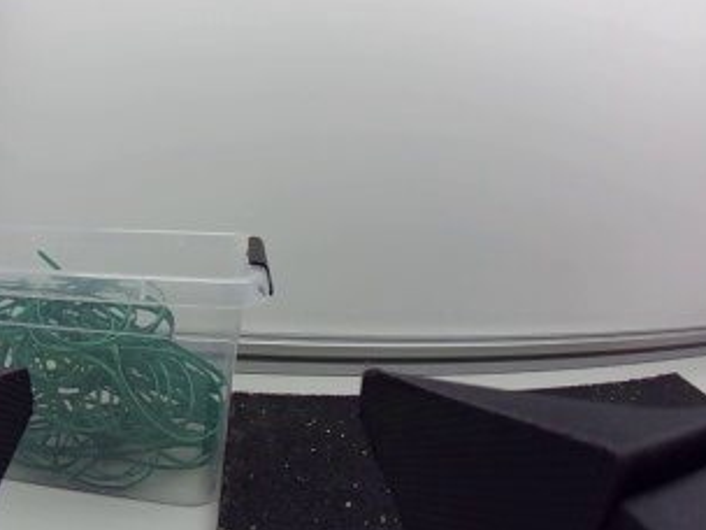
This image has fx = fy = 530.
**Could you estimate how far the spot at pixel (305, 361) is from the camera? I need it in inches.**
Looks like 24.3 in.

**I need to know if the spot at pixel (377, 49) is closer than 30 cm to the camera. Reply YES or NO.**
NO.

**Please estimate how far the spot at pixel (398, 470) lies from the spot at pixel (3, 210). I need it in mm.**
roughly 637 mm

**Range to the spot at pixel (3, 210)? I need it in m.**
It's about 0.544 m away.

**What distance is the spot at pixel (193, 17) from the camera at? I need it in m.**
I'd estimate 0.551 m.

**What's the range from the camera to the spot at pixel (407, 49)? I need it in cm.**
Close to 61.1 cm.

